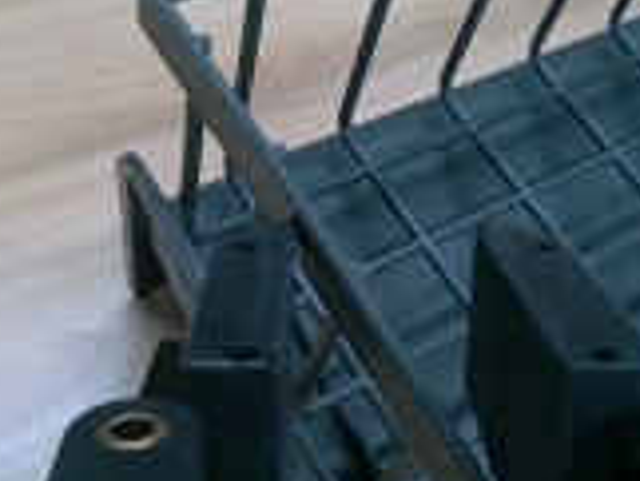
### Note to self: check how much farther the point at [494, 117] is from the camera than the point at [164, 29].
101 mm

### Note to self: check how much farther the point at [630, 49] is from the camera than the point at [582, 447].
179 mm

### Note to self: check how much farther the point at [37, 9] is from the camera than the point at [141, 240].
52 mm

